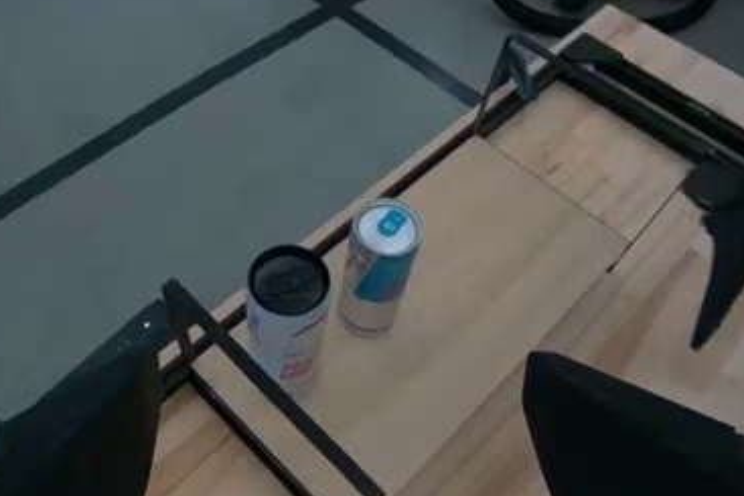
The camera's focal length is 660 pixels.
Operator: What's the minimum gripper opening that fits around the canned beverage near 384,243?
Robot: 4.9 cm
